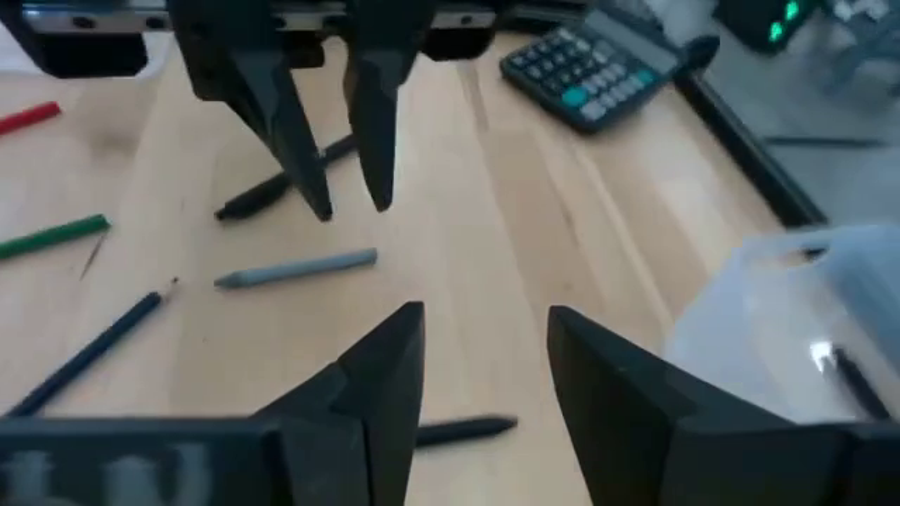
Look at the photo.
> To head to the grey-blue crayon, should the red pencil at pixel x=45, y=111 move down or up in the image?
down
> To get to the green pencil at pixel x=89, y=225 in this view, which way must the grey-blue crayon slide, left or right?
left
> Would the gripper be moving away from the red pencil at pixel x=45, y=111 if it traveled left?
no
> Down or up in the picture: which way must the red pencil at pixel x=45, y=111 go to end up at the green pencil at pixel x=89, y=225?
down
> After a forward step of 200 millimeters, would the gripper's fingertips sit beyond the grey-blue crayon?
yes
